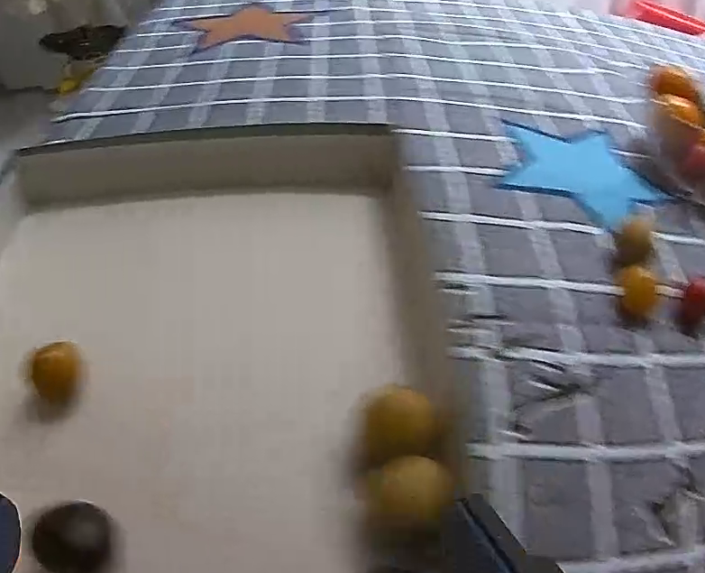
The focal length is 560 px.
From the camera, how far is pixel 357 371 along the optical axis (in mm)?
205

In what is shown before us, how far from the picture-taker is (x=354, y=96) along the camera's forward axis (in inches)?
14.50

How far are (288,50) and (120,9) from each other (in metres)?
1.42

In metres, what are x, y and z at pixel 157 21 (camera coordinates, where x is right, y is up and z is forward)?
(-0.186, 0.281, 0.507)

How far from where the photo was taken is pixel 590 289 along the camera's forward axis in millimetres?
245

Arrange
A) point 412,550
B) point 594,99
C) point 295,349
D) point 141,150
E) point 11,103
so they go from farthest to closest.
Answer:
point 11,103, point 594,99, point 141,150, point 295,349, point 412,550

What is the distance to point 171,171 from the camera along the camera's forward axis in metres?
0.28

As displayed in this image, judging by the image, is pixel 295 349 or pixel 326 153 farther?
pixel 326 153

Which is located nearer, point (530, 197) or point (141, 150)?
point (141, 150)

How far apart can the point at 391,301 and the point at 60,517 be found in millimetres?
151

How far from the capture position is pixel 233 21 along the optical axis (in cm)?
49.3

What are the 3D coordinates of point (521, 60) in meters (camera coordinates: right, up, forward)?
(0.152, 0.192, 0.436)

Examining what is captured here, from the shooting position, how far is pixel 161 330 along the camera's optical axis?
21.4 cm

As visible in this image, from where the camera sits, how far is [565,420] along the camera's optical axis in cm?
19.5

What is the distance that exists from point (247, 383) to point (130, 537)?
0.07 meters

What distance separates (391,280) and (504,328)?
0.05 m

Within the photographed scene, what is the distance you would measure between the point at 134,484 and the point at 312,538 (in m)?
0.06

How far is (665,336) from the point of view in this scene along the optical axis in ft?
0.74

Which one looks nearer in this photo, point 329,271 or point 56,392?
point 56,392

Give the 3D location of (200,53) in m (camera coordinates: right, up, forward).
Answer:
(-0.120, 0.201, 0.434)

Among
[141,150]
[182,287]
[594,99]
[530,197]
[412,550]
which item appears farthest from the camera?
[594,99]

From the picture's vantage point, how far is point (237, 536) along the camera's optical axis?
15.6 cm

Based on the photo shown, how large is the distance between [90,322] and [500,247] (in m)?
0.19
